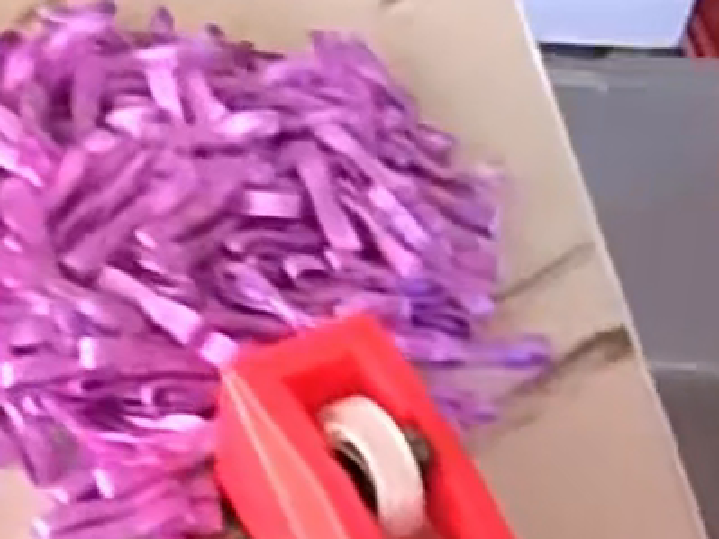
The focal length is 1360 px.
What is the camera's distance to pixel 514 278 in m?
0.59

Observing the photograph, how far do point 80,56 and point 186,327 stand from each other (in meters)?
0.17

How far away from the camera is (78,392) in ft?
1.56

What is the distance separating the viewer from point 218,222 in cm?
54.4

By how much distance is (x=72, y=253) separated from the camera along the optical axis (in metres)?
0.51

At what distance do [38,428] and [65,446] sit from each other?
1.3cm

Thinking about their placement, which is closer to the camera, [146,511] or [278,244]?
[146,511]

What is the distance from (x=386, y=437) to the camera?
41.5 centimetres

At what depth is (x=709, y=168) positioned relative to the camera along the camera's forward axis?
1071 mm

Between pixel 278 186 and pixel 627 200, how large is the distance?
613mm

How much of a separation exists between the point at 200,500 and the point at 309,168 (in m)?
0.16

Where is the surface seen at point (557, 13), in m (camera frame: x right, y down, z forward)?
(0.244, -0.320, 1.790)

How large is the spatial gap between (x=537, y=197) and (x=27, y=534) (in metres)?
0.29

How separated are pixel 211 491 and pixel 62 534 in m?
0.06

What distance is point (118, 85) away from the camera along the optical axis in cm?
59.1

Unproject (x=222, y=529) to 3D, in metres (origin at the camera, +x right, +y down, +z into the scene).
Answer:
(-0.047, 0.090, 0.466)

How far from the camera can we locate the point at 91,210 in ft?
1.72

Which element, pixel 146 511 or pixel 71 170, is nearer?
pixel 146 511

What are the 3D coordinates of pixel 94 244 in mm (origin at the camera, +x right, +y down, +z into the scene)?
(-101, -10, 510)

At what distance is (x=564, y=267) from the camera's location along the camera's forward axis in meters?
0.60
